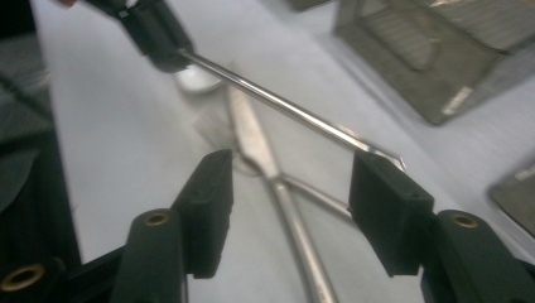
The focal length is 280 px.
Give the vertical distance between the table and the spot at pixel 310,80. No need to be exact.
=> 0 inches.
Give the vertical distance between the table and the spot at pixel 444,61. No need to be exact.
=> 2 inches.
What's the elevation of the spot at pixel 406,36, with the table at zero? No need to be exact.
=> 2 inches.
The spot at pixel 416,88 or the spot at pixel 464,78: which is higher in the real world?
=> The spot at pixel 464,78.
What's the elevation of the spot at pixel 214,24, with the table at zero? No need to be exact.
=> 0 inches.
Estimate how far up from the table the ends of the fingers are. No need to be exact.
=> 3 inches.
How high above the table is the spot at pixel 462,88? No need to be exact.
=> 2 inches.
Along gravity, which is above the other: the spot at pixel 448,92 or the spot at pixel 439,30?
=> The spot at pixel 439,30.
